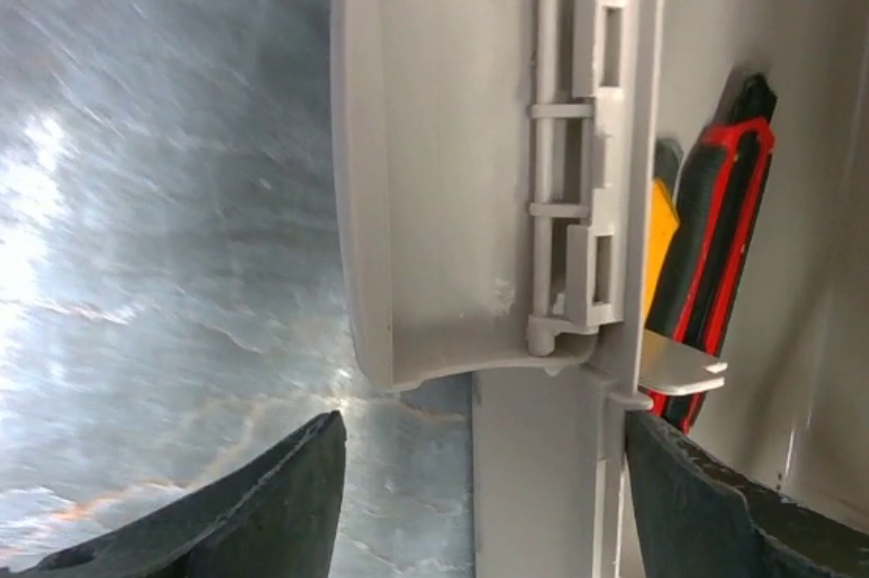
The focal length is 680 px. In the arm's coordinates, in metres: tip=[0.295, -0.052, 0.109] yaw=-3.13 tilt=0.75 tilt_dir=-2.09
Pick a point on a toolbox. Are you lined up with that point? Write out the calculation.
Toolbox: pixel (447, 169)
Spot straight below the gripper: (366, 330)
Gap right in the picture: about -0.007 m (measured parallel to the ground, though from here the point appears right of the landing spot)
Gap up in the picture: about 0.055 m
Picture right, in the arm's axes = (cos(yaw), sin(yaw)) = (cos(-3.13), sin(-3.13)) = (-1.000, -0.012)
Picture up, in the arm's axes = (-sin(yaw), cos(yaw)) = (0.012, -1.000)
Move = gap right * picture right + gap up * picture up = -0.007 * (-1.000, -0.012) + 0.055 * (0.012, -1.000) = (0.008, -0.055) m
Goal = tip + move = (0.295, -0.052) + (0.008, -0.055) = (0.303, -0.107) m
Distance to move = sqrt(0.008^2 + (-0.055)^2) = 0.056 m
Lined up (within 0.02 m)? 0.056 >= 0.02, so no
